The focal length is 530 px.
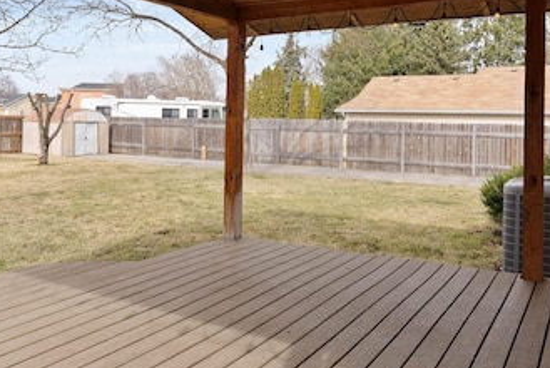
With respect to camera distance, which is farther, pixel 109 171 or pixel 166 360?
pixel 109 171

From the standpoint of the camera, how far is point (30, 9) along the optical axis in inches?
299

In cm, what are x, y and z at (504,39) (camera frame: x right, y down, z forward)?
(987, -626, 2219)

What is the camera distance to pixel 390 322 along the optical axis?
310 cm

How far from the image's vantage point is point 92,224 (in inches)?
272

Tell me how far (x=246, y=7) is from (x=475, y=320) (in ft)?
10.7

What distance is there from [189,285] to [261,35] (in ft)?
9.34

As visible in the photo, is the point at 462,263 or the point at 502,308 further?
the point at 462,263

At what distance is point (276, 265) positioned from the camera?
4.27 meters

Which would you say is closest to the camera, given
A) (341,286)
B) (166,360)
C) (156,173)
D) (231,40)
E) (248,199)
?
(166,360)

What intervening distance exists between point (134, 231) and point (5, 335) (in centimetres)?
378

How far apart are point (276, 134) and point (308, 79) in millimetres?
11878

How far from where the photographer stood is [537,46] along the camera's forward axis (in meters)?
3.71

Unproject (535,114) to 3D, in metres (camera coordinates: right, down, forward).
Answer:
(1.85, -0.50, 3.71)

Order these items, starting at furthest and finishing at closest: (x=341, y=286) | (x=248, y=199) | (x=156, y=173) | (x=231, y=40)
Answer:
(x=156, y=173) → (x=248, y=199) → (x=231, y=40) → (x=341, y=286)

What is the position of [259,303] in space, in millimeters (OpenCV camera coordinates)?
(-92, 719, 3364)

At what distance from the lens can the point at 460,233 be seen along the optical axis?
21.8 ft

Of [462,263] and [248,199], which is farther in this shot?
[248,199]

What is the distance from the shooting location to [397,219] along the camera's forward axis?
743 cm

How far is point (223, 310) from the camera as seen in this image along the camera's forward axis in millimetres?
3234

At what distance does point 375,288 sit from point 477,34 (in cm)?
2180

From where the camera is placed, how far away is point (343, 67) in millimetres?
23054

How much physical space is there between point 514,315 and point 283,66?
22.4 meters
